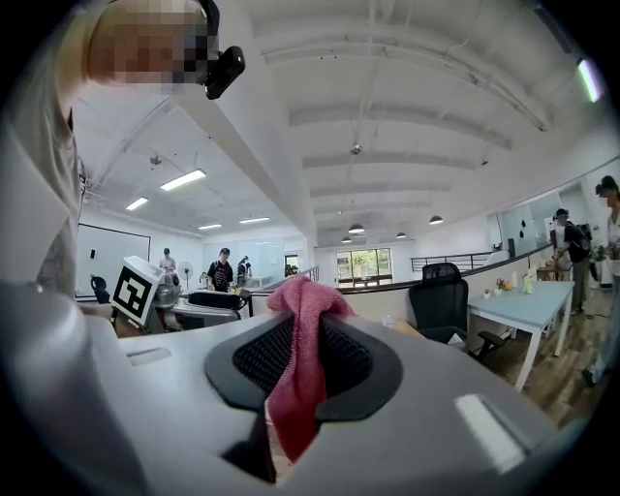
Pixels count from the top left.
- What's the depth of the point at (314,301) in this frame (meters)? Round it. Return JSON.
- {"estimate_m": 0.1}
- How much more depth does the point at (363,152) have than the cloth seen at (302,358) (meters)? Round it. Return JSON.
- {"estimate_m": 3.1}
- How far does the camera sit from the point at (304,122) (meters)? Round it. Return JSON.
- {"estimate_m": 2.1}
